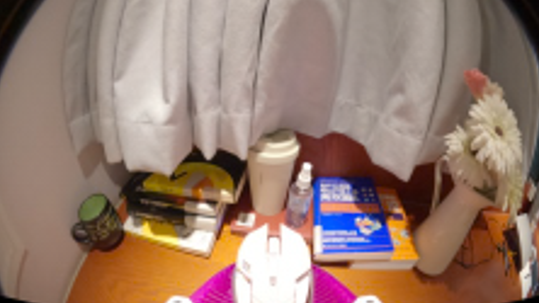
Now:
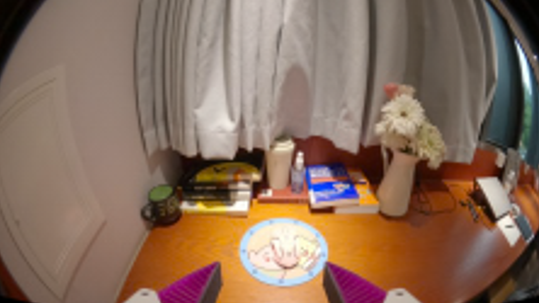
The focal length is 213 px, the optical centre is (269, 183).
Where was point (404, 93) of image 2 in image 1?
[495, 93]
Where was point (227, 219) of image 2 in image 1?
[181, 255]
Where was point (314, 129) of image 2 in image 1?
[336, 123]
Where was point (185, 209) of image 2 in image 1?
[128, 231]
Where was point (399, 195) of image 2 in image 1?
[447, 249]
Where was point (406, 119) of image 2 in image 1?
[504, 144]
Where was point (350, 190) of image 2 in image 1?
[381, 234]
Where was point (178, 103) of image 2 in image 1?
[98, 73]
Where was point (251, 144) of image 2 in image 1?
[210, 144]
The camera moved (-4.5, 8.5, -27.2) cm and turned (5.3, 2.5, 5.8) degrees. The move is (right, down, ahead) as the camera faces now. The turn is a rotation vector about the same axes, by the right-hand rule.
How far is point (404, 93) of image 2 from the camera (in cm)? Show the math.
In image 1: (495, 93)
Lens distortion: too large to triangulate
Depth by eye ≈ 42.5 cm
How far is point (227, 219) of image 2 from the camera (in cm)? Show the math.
In image 1: (181, 255)
Lens distortion: too large to triangulate
Depth by eye ≈ 60.8 cm
